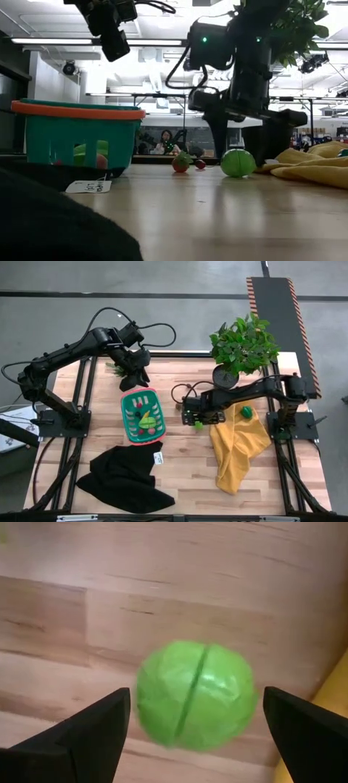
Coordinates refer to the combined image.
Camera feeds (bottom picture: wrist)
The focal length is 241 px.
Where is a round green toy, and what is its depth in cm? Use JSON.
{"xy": [194, 696], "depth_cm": 8.6}
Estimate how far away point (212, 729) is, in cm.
9.0
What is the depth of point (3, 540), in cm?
11.6
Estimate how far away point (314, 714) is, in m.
0.076
